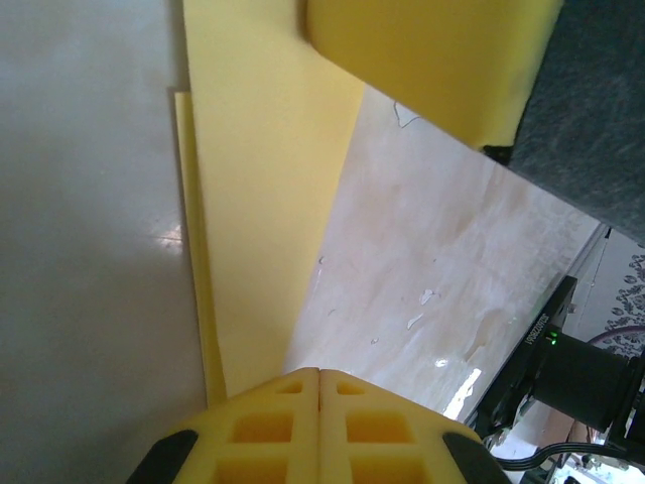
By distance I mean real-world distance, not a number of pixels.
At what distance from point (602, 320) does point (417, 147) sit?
65.3cm

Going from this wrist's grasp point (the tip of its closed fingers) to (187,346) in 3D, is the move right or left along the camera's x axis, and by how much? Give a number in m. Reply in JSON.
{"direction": "left", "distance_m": 0.025}

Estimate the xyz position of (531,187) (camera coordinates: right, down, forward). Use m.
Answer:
(0.112, -0.030, 0.205)

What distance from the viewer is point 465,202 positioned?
14.7 cm

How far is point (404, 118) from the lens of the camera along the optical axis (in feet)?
0.333

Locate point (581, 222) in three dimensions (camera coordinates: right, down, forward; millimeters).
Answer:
(237, -21, 351)

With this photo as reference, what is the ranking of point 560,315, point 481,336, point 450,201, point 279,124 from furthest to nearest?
point 560,315, point 481,336, point 450,201, point 279,124

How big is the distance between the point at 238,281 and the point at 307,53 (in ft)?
0.145

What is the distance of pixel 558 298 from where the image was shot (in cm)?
36.3

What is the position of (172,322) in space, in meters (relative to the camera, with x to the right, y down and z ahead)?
(-0.025, 0.013, 0.069)

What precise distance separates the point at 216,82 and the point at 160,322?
0.132 ft

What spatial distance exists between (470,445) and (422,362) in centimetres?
11.0

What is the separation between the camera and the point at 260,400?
0.075 m

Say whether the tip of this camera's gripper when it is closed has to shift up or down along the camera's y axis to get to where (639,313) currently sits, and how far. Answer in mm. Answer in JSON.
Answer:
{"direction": "down", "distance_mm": 63}

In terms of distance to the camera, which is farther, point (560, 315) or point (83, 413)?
point (560, 315)

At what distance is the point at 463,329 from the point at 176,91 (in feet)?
0.580

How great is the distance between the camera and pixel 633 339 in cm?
57.6

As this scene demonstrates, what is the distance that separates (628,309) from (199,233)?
2.282 feet

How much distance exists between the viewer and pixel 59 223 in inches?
2.04

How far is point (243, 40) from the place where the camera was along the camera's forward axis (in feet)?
0.202

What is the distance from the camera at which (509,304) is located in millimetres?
248

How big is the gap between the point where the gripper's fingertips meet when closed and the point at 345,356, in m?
0.025

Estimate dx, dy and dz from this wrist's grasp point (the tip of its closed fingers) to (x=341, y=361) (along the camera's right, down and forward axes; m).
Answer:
(0.007, 0.000, 0.023)

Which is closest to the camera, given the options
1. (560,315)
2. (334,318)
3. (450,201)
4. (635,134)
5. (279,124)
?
(635,134)

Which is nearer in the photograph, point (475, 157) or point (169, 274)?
point (169, 274)

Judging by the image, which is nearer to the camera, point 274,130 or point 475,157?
point 274,130

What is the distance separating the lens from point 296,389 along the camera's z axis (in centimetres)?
8.3
